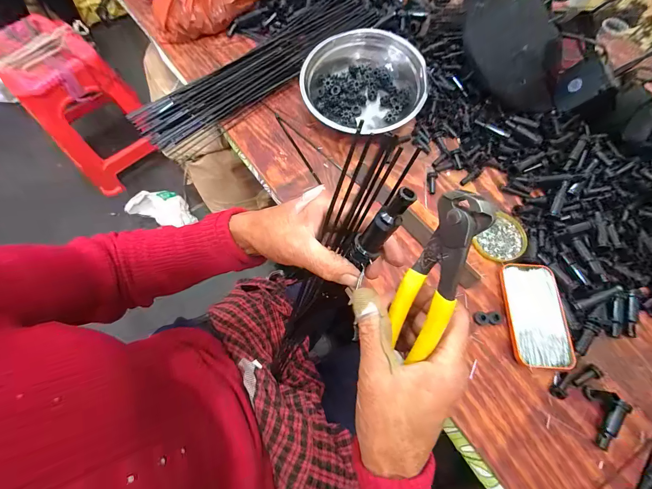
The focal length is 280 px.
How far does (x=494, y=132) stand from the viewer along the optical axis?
522mm

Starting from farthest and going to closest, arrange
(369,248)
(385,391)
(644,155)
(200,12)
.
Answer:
(200,12) > (644,155) > (369,248) > (385,391)

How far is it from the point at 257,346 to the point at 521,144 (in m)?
0.600

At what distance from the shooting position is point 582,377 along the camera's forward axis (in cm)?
38.7

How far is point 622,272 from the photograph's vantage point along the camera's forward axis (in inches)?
17.12

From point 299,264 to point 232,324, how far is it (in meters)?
0.342

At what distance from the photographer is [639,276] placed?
433 millimetres

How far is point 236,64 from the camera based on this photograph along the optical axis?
0.549 metres

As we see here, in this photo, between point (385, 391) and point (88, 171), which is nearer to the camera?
point (385, 391)

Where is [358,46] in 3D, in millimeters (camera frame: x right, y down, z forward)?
(62, -382, 548)

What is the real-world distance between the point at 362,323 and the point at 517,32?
2.117 ft

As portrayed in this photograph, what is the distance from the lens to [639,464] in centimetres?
34.9

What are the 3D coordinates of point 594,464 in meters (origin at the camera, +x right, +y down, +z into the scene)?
(0.339, 0.278, 0.359)

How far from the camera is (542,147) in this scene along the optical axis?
515 mm

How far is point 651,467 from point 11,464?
619 millimetres

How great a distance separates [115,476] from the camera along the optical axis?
0.181 metres

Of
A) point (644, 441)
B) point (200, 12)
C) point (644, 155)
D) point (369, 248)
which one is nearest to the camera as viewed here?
point (369, 248)

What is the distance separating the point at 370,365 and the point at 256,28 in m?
0.735

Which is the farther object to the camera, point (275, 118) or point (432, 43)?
point (432, 43)

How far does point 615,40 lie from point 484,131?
0.482 meters

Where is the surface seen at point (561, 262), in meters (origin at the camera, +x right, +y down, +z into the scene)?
(0.365, 0.027, 0.440)

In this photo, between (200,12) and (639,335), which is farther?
(200,12)

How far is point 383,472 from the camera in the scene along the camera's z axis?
0.177 metres
